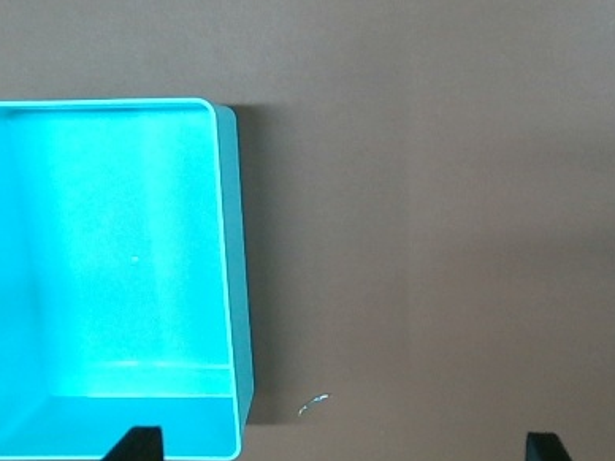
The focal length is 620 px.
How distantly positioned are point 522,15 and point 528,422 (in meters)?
0.412

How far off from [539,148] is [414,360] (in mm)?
249

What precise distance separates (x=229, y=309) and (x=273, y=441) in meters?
0.204

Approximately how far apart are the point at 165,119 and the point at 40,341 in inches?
10.80

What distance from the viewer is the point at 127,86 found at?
0.602 meters

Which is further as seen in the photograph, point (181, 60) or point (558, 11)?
point (181, 60)

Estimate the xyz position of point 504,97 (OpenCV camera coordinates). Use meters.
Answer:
(0.184, -0.125, 0.557)

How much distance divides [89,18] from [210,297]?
0.287 metres

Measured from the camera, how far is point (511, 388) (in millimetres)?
622

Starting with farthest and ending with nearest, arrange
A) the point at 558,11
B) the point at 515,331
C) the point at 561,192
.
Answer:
the point at 515,331 > the point at 561,192 > the point at 558,11

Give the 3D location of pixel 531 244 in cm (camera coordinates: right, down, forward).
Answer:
(22.1, 1.4, 58.5)

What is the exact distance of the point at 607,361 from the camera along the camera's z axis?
60.1 centimetres

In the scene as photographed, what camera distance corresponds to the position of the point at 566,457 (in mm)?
127

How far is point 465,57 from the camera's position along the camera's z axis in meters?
0.554

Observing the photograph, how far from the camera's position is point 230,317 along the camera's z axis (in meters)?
0.546

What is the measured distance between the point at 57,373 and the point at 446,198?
45.0 cm

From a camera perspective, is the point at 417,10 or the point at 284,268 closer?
the point at 417,10

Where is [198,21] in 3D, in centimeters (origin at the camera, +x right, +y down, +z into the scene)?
(-9.8, -19.2, 57.9)

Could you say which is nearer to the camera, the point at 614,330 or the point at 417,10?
the point at 417,10

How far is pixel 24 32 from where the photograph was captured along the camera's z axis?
60.4 centimetres

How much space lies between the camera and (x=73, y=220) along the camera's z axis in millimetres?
644

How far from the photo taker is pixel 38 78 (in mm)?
612

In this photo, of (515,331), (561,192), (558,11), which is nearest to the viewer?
(558,11)
